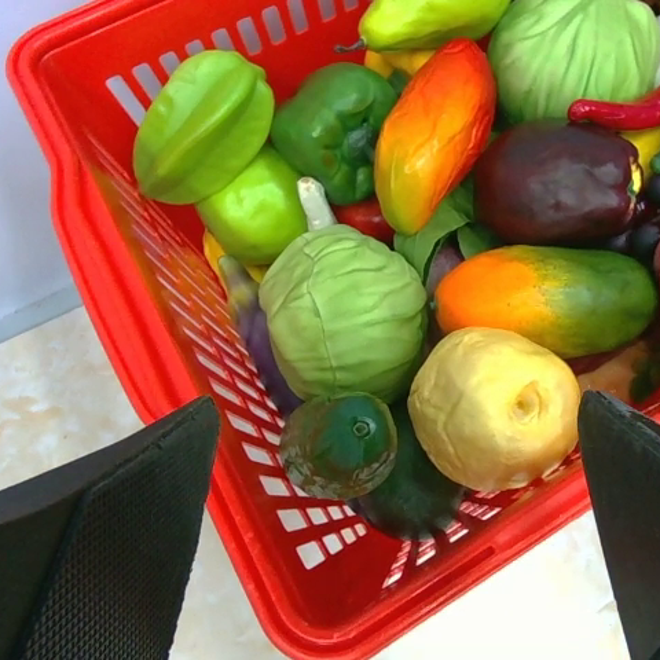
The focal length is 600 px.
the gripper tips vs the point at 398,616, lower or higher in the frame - higher
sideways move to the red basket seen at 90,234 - left by 5.0 in
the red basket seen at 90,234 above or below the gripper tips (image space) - above
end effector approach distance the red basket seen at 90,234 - 4.1 in
